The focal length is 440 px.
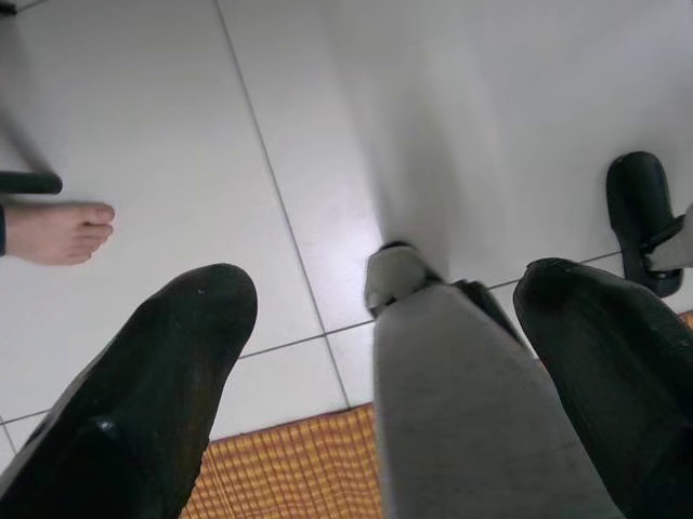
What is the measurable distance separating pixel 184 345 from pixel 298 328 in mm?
562

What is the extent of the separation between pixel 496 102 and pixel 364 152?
18.3cm

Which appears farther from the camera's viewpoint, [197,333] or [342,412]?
[342,412]

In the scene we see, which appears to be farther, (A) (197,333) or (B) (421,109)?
(B) (421,109)

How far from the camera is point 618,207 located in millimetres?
561

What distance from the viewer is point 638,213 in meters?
0.55

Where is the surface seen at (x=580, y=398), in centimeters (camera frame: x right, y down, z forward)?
(4.2, 2.6, 7.9)

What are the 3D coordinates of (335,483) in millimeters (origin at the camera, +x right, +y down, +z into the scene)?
(-24, 341, 658)

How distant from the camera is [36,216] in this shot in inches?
21.64

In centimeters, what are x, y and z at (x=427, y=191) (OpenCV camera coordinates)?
(10.1, -8.8, 58.7)

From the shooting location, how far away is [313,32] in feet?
1.86

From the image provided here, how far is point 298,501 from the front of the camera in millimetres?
664

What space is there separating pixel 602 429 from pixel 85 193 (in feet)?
2.23

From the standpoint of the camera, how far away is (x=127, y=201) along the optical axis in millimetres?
602

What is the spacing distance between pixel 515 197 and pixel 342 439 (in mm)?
424

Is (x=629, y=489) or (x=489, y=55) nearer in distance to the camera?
(x=629, y=489)

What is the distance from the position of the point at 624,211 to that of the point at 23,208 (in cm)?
76.2

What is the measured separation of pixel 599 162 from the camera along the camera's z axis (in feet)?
1.92

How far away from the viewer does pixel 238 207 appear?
0.60m

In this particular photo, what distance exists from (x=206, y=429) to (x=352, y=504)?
670 millimetres

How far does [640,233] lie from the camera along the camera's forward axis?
0.55m
